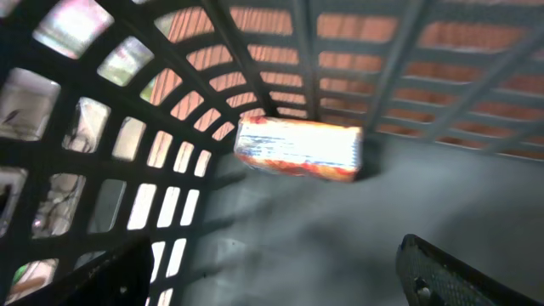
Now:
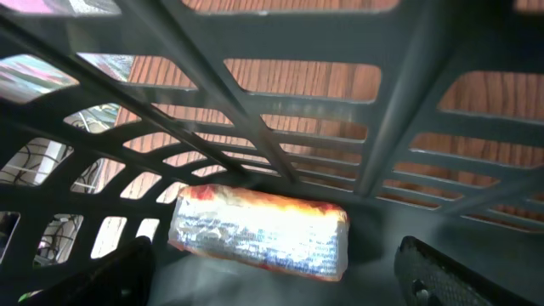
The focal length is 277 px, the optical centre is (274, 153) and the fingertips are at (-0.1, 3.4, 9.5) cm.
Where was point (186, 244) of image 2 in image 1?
[248, 154]
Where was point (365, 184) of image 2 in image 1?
[371, 115]
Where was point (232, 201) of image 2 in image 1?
[281, 124]
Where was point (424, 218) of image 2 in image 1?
[410, 146]
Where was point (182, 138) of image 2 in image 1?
[249, 78]
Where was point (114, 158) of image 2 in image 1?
[200, 92]
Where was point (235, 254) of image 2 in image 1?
[285, 158]
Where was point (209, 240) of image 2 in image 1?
[266, 149]
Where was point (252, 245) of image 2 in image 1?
[296, 151]
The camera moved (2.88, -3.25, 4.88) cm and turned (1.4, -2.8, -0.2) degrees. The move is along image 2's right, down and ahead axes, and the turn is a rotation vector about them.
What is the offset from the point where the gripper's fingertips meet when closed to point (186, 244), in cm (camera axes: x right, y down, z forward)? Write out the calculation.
Match in image 1: (248, 154)
Lens distortion: small
Without the rotation = (248, 154) rotated by (-1.4, 2.8, 0.2) degrees = (262, 161)
Disparity in y = 161 - 244 = -83 px
Pixels from centre = 161 - 153 = 8 px
Depth = (focal length * move down - pixels from centre * move ahead) / disparity = (277 * (-3.25) - 8 * 4.88) / (-83) = (-900.25 - 39.04) / (-83) = -939.29 / (-83) = 11.3 cm
Right of the camera = (x - centre x) * depth / focal length = (186 - 274) * 11.3 / 277 = -3.6 cm
Down from the camera = (y - centre y) * depth / focal length = (244 - 153) * 11.3 / 277 = 3.7 cm
Offset = (right, down, depth) - fingertips = (-3.6, 3.7, 11.3) - (-0.1, 3.4, 9.5) = (-3.5, 0.3, 1.8) cm
Would the fingertips close on that exact spot? maybe
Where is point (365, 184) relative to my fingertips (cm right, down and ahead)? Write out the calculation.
Match in image 1: (371, 115)
Lens distortion: small
Without the rotation = (371, 115) rotated by (-1.4, 2.8, 0.2) degrees = (386, 122)
Disparity in y = 122 - 184 = -62 px
Pixels from centre = 122 - 153 = -31 px
Depth = (focal length * move down - pixels from centre * move ahead) / disparity = (277 * (-3.25) - (-31) * 4.88) / (-62) = (-900.25 - (-151.28)) / (-62) = -748.97 / (-62) = 12.1 cm
Right of the camera = (x - centre x) * depth / focal length = (365 - 274) * 12.1 / 277 = 4.0 cm
Down from the camera = (y - centre y) * depth / focal length = (184 - 153) * 12.1 / 277 = 1.4 cm
Offset = (right, down, depth) - fingertips = (4.0, 1.4, 12.1) - (-0.1, 3.4, 9.5) = (4.1, -2.0, 2.6) cm
Would the fingertips close on that exact spot? no
